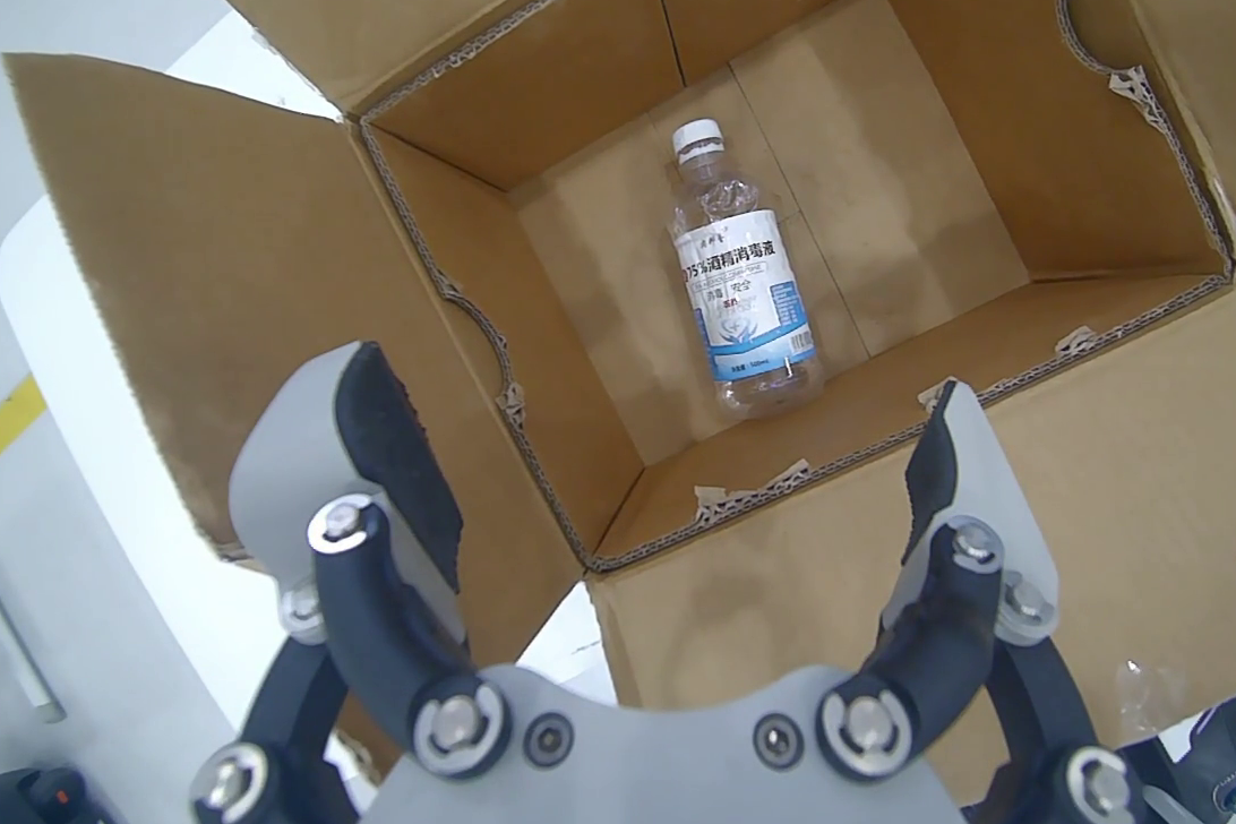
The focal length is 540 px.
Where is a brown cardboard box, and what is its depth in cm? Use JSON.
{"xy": [1038, 41], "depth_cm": 24.1}
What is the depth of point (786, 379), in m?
0.320
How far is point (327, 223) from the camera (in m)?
0.200
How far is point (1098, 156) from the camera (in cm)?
23.9
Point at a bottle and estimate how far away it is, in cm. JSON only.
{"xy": [741, 290], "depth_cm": 30.9}
